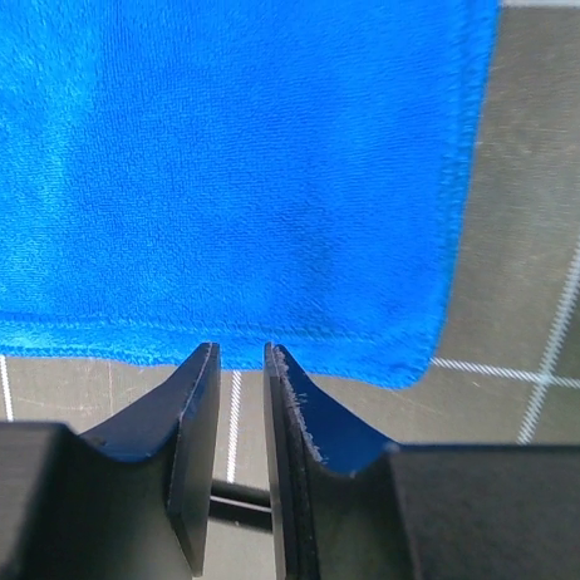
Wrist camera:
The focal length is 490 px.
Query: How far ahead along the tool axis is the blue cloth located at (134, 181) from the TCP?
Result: 2.3 inches
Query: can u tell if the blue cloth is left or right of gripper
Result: left
